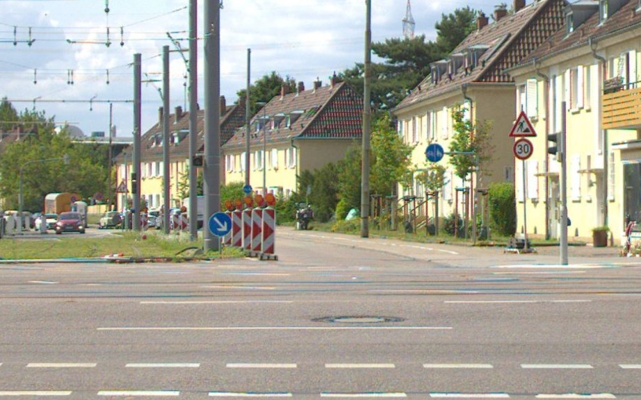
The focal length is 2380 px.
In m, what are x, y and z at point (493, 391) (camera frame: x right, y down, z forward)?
(1.13, 1.25, 15.54)

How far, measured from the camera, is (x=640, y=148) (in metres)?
71.3

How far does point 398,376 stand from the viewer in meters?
16.4

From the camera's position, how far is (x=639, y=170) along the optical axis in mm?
71233

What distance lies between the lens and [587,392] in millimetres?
15564

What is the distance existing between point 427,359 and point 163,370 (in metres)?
2.16

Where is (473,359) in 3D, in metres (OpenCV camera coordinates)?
(1.13, 1.18, 17.61)

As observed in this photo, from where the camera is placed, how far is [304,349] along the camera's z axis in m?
18.2

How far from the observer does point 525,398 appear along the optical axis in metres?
15.2

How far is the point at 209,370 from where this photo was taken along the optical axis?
1679 centimetres

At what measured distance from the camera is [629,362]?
57.3 ft

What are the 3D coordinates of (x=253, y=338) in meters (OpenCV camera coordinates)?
(-0.53, 1.10, 19.06)

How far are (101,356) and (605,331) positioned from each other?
4.63 meters

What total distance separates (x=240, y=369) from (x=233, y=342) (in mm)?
2043

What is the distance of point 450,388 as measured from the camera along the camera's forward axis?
15699 millimetres

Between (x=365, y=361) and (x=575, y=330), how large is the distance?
3233 mm
